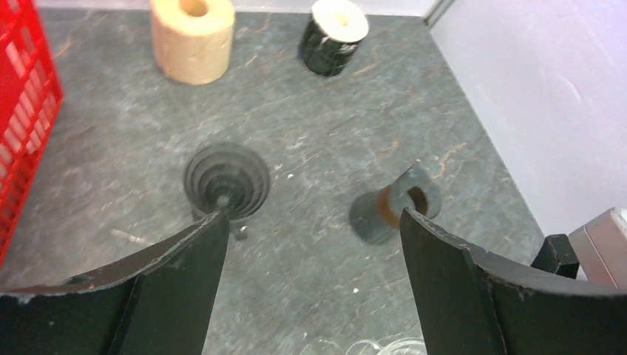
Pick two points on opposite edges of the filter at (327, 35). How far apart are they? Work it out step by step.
Actual span ~ 9.6 cm
Opposite edges: (306, 28), (358, 46)
Apparent span = sqrt((358 - 306)**2 + (46 - 28)**2) = 55 px
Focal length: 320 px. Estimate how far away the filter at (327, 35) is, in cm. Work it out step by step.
Depth = focal length * actual span / apparent span = 320 * 9.6 / 55 = 55.9 cm
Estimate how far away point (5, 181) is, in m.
0.322
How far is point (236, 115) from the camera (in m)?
0.527
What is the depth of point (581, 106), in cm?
61.4
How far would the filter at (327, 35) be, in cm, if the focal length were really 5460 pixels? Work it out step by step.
Depth = focal length * actual span / apparent span = 5460 * 9.6 / 55 = 953.0 cm
